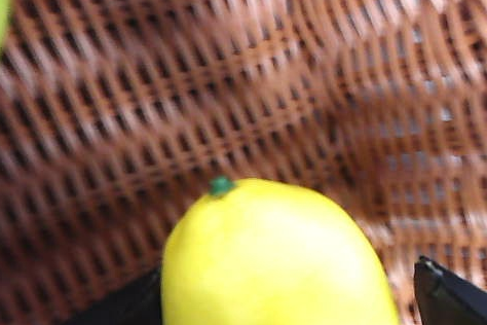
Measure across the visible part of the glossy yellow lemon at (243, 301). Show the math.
Real size ≈ 5.4 cm
Edges: (162, 301), (392, 301)
Size in pixels = 392 − 162 = 230 px
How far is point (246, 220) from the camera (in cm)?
10.3
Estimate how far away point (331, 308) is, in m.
0.102
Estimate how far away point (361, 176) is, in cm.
15.5
